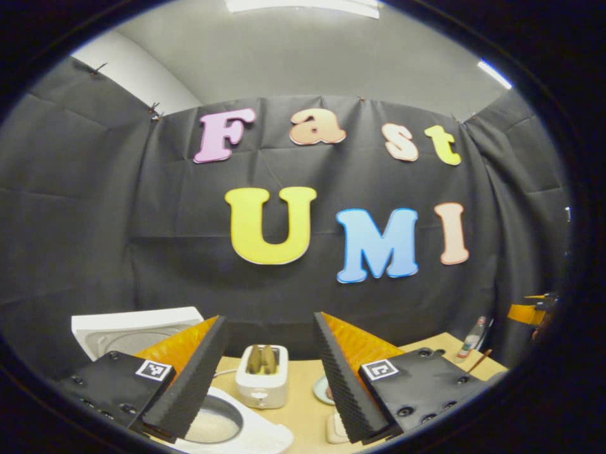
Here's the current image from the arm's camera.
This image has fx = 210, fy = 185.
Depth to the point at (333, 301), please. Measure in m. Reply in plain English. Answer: The point at (333, 301) is at a depth of 0.72 m.
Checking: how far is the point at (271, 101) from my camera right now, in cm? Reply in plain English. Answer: The camera sees the point at (271, 101) at a depth of 80 cm.
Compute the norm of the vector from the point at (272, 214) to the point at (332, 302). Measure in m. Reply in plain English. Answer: A string stretched from the point at (272, 214) to the point at (332, 302) would measure 0.45 m.
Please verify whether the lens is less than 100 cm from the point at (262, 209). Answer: yes
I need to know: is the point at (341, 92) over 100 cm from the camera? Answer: yes
